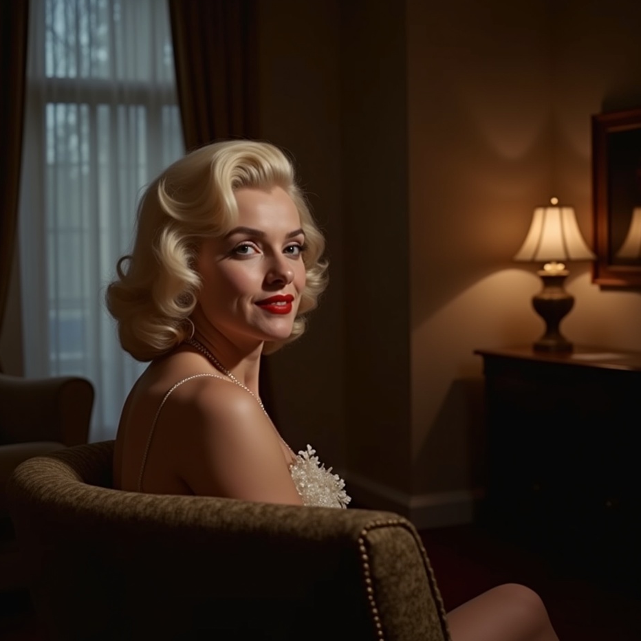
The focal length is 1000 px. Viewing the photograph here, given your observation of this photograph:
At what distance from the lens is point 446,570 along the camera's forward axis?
14.1 ft

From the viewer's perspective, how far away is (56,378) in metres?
4.55

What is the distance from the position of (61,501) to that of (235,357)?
50cm

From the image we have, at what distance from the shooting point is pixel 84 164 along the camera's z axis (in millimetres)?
5374

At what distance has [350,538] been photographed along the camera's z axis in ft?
3.39

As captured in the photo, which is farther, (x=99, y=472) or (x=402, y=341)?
(x=402, y=341)

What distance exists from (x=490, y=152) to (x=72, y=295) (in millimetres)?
2349

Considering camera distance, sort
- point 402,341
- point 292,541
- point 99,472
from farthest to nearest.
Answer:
point 402,341 → point 99,472 → point 292,541

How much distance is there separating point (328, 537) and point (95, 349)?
4541mm

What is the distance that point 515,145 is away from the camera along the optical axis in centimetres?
519

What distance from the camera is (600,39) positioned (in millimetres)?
4890

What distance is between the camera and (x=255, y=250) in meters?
1.65

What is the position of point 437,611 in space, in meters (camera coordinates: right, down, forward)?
(0.13, 0.33, 1.12)

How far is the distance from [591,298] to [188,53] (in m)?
2.49

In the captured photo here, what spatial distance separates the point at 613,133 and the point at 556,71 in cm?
65

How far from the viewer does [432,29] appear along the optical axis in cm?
496

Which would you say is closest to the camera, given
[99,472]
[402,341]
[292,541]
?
[292,541]

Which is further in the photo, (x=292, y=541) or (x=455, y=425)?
(x=455, y=425)

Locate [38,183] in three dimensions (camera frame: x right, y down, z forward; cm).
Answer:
(-150, -73, 530)

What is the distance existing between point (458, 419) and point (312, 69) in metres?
2.16

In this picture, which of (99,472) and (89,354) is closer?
(99,472)

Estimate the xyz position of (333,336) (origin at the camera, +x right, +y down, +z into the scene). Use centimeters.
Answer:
(8, 9, 582)

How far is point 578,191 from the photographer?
5080mm
